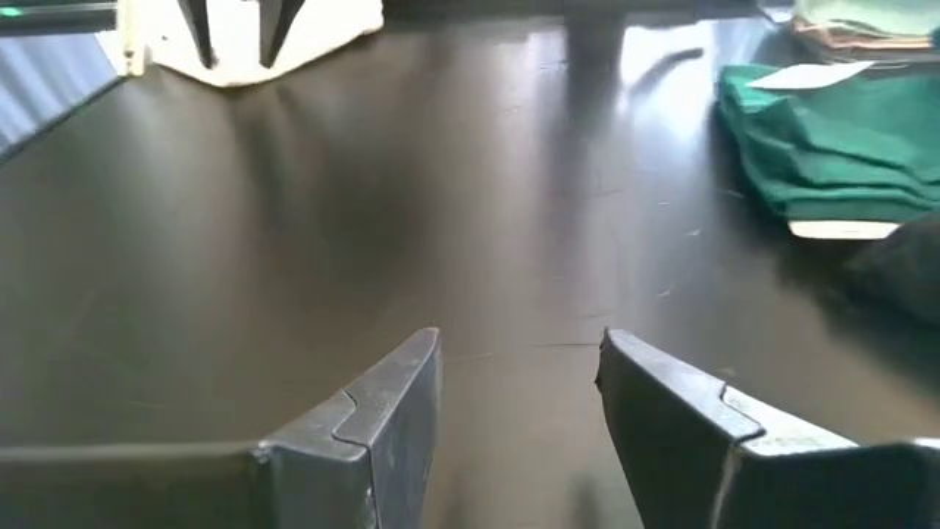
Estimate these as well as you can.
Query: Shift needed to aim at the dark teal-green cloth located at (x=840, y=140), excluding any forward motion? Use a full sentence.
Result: The in-plane displacement between the gripper axis and the dark teal-green cloth located at (x=840, y=140) amounts to 0.137 m right and 0.036 m up.
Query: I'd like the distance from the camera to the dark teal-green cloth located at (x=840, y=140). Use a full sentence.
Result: By my estimate, the dark teal-green cloth located at (x=840, y=140) is 0.195 m from the camera.
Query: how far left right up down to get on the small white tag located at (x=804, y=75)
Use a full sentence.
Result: Getting the TCP in line with the small white tag located at (x=804, y=75) takes 0.148 m right and 0.062 m up.
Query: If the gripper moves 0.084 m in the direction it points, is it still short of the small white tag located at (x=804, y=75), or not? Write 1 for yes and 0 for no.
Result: 1
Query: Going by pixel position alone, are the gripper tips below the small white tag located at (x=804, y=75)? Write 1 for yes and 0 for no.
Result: 1.
